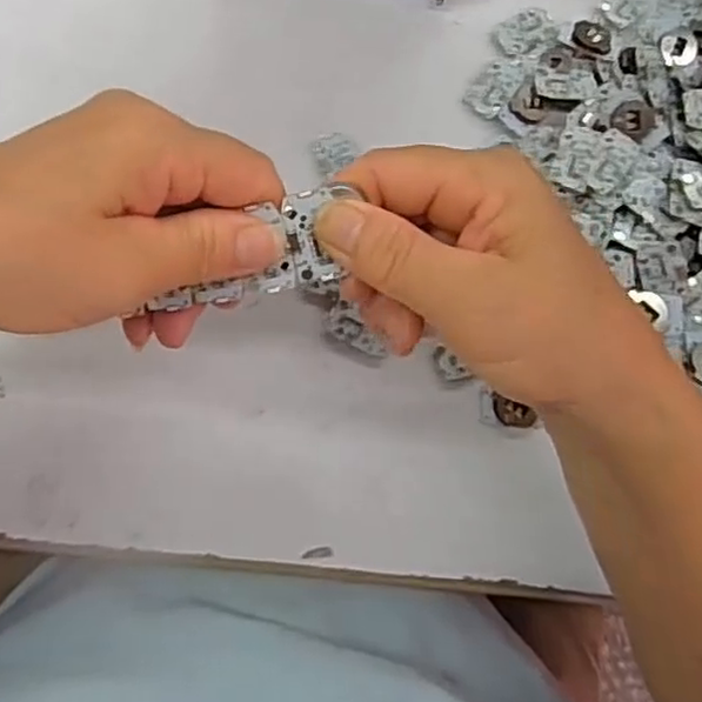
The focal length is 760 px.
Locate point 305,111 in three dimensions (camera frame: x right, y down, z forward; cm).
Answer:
(-2.2, -11.8, 35.6)

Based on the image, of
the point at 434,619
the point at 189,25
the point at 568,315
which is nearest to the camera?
the point at 568,315

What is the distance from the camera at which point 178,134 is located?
0.692 feet

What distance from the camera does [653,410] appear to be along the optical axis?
250 mm

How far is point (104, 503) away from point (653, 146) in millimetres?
295

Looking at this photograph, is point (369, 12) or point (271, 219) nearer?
point (271, 219)

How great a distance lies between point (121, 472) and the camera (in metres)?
0.34

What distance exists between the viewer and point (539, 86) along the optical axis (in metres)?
0.35

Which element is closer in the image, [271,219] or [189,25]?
[271,219]

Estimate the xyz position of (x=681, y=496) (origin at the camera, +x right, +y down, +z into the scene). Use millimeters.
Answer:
(101, 41, 263)

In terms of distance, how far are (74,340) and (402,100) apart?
192 millimetres

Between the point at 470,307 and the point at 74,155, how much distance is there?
0.398 feet

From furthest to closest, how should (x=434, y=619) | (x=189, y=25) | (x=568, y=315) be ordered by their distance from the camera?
(x=434, y=619) > (x=189, y=25) > (x=568, y=315)

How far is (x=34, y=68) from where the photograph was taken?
0.33 m

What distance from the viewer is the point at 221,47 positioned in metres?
0.35

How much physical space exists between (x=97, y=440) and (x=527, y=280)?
8.01 inches

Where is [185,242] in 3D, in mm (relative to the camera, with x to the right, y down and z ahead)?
(-50, -33, 221)

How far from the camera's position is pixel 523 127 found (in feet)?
1.19

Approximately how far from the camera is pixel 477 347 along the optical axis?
229 mm

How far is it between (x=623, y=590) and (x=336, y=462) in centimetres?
11.7

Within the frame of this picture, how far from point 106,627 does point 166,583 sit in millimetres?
40

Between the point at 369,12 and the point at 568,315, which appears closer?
the point at 568,315

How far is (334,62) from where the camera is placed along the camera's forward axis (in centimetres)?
35.9
